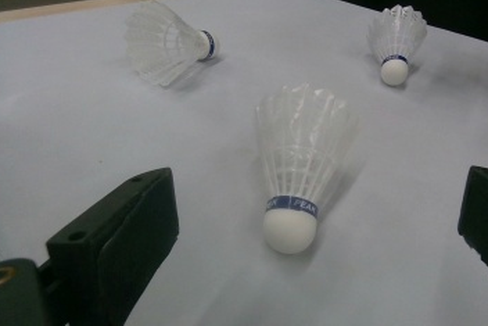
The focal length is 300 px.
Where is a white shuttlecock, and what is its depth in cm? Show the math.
Location: (167, 45)
Endpoints: (145, 79), (181, 20)
Size in pixels = sqrt((181 - 145)^2 + (79 - 20)^2) = 69 px
Actual size ≈ 5.9 cm
Distance from the camera = focal length * actual size / size in pixels = 300 * 5.9 / 69 = 25.7 cm
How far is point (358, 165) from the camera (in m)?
0.21
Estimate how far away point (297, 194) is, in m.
0.15
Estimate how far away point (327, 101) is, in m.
0.16
